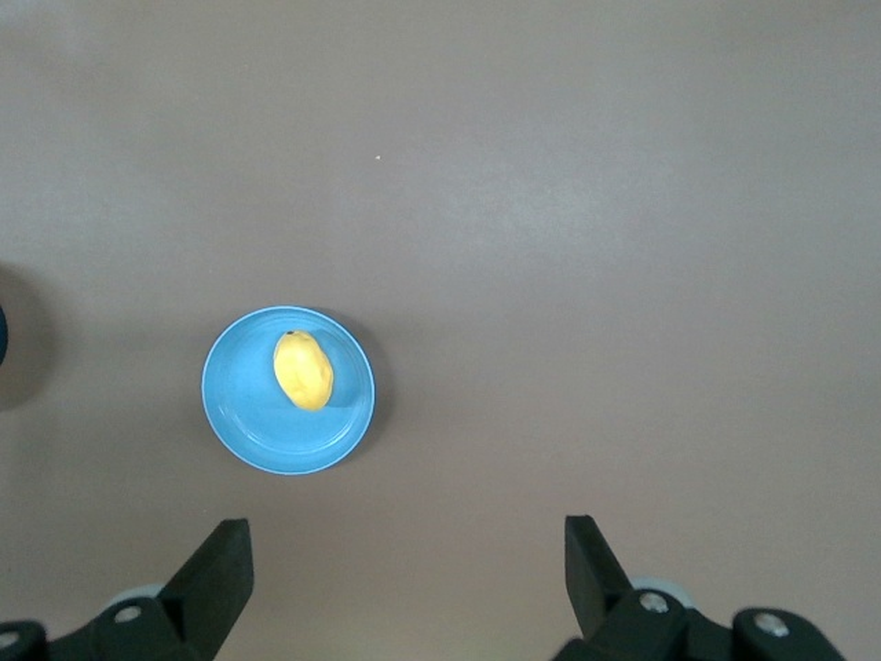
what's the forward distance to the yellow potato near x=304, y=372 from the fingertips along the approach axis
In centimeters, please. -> 39.3 centimeters
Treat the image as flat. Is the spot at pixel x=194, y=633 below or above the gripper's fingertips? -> below
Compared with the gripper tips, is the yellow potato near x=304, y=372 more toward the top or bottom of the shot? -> top
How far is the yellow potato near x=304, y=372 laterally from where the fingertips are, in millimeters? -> 130 millimeters to the left
